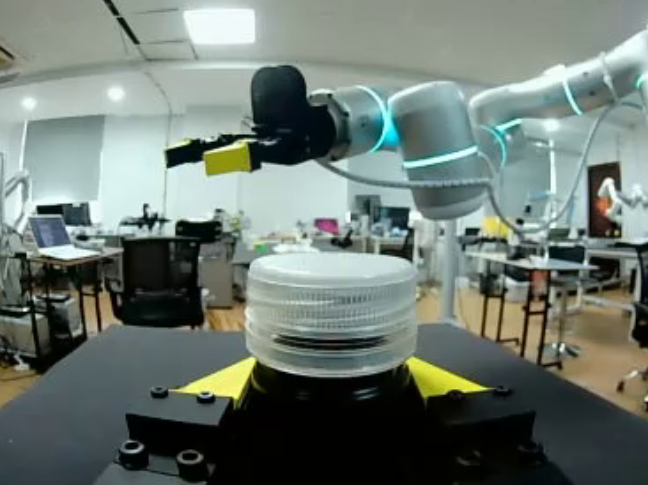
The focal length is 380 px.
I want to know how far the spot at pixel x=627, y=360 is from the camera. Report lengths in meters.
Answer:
about 2.114 m
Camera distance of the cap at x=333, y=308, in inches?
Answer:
about 2.8 in
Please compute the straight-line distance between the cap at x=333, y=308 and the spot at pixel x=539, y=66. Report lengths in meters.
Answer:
about 3.851 m
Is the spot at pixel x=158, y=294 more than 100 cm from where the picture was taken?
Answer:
yes
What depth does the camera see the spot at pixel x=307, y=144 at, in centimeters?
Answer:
about 38.7 cm
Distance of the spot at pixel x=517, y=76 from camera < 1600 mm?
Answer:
no
